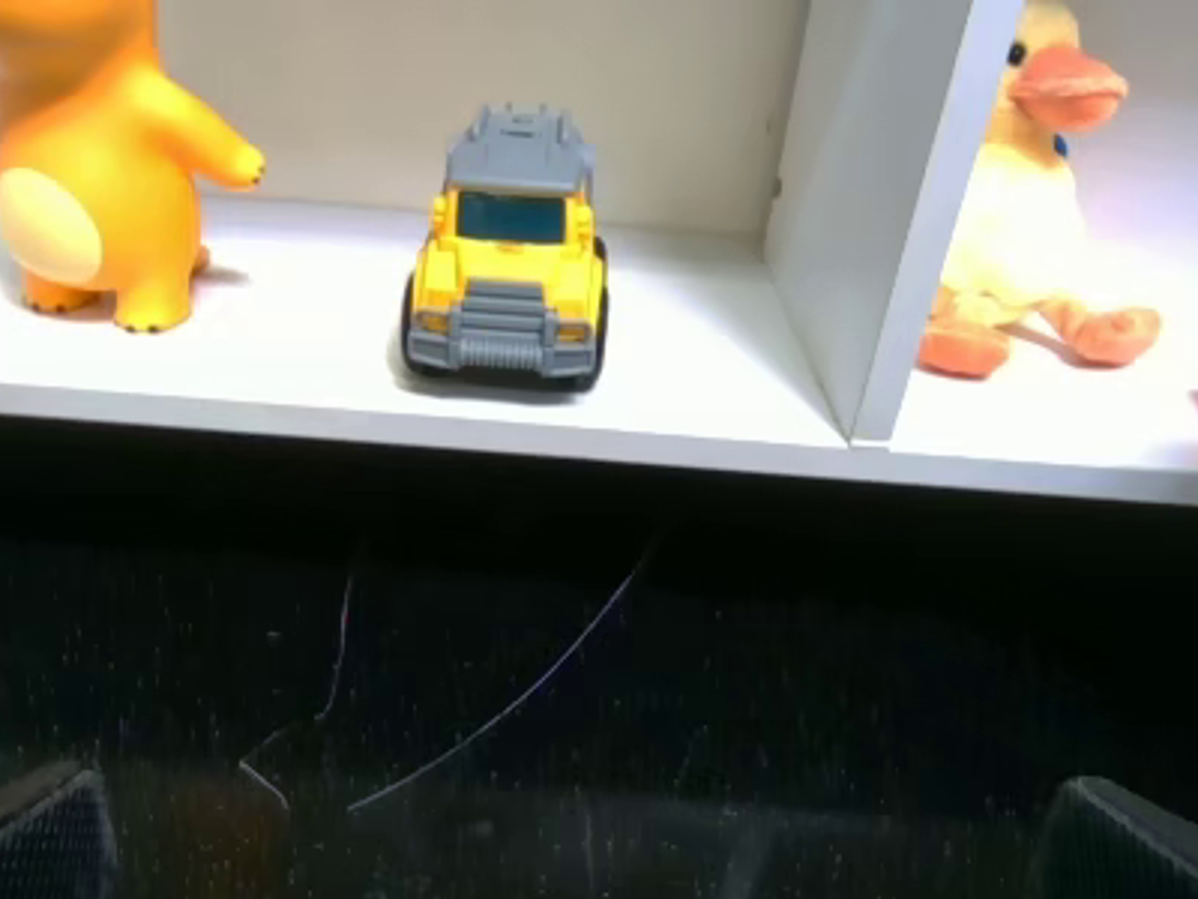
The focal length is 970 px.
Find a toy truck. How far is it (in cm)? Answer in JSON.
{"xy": [507, 301], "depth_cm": 27.9}
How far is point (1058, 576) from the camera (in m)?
0.402
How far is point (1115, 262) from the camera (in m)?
0.398
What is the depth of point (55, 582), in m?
0.361
